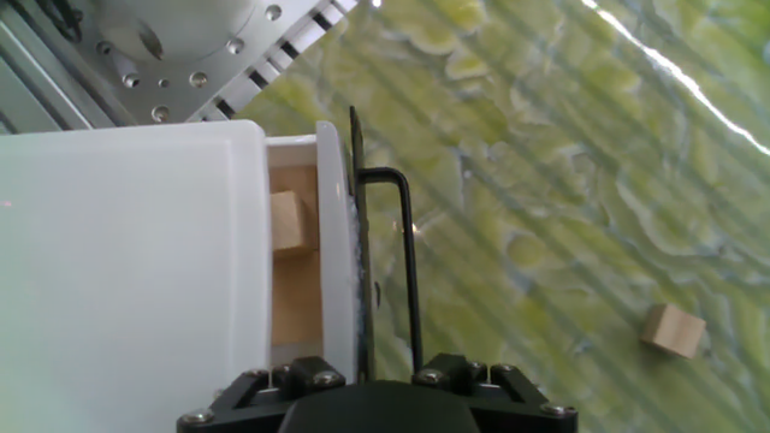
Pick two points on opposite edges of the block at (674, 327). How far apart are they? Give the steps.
Actual size ≈ 3.2 cm
Opposite edges: (664, 350), (682, 311)
Size in pixels = √((682 − 664)² + (350 − 311)²) = 43 px
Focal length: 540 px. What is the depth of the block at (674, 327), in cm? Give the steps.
Distance = focal length × actual size / size in pixels = 540 × 3.2 / 43 = 40.2 cm
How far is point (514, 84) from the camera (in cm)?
47.6
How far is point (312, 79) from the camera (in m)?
0.495
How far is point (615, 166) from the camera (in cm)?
45.4
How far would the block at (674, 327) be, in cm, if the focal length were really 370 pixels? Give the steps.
Distance = focal length × actual size / size in pixels = 370 × 3.2 / 43 = 27.5 cm
